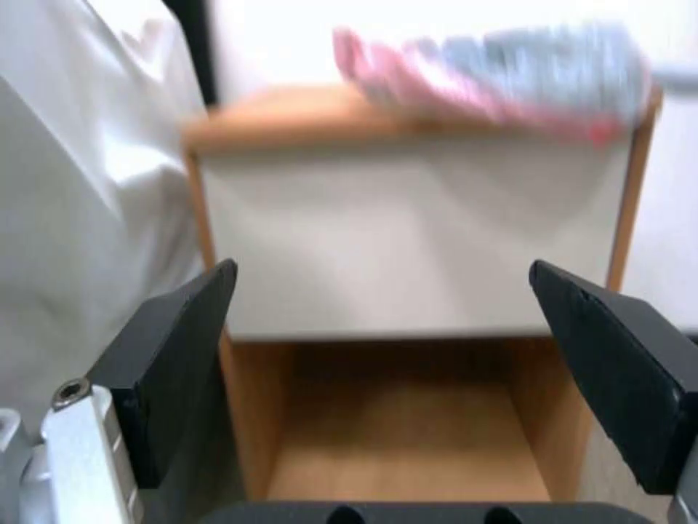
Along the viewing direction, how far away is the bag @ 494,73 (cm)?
Roughly 22.8 cm.
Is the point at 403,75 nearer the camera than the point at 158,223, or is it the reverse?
The closer one is the point at 403,75.
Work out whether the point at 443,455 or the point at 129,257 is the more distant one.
The point at 443,455 is farther.
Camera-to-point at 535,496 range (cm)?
About 44.5 cm.
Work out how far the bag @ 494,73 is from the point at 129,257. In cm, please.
~32.2 cm
